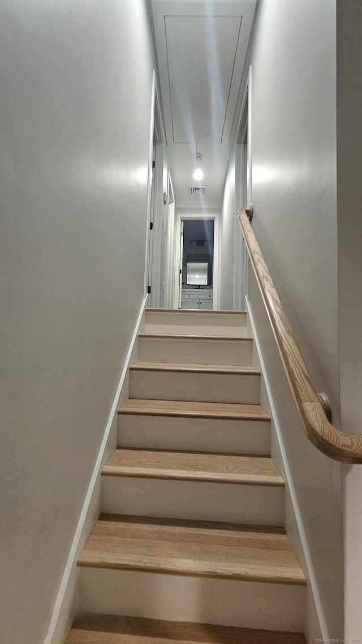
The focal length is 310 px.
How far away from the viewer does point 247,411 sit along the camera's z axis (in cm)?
162

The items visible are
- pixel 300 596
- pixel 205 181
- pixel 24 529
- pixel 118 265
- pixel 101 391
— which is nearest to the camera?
pixel 24 529

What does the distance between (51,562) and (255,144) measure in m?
2.51

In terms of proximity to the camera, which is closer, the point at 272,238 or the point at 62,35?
the point at 62,35

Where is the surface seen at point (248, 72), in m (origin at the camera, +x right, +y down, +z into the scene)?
(0.57, -2.09, 2.64)

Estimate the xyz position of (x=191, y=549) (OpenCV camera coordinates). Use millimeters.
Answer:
(38, 818, 1133)

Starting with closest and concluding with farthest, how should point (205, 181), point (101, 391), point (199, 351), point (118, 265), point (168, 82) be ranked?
1. point (101, 391)
2. point (118, 265)
3. point (199, 351)
4. point (168, 82)
5. point (205, 181)

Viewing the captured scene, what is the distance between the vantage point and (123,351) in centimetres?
178

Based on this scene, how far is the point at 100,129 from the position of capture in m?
1.29

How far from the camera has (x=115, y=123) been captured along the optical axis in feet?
4.99

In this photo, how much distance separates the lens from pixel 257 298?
207 cm

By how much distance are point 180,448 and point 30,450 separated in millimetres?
886

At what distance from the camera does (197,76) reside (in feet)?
9.57

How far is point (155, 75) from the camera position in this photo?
107 inches

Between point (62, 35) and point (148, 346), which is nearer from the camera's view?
point (62, 35)

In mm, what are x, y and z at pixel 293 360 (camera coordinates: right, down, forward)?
(332, 114, 929)

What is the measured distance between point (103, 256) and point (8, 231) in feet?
2.25

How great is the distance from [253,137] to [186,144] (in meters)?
1.91

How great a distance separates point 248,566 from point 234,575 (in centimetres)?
6

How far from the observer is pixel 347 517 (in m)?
0.79

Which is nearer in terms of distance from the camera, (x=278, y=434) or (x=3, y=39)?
(x=3, y=39)

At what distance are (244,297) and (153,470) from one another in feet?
6.30

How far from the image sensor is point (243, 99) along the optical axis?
2930 millimetres
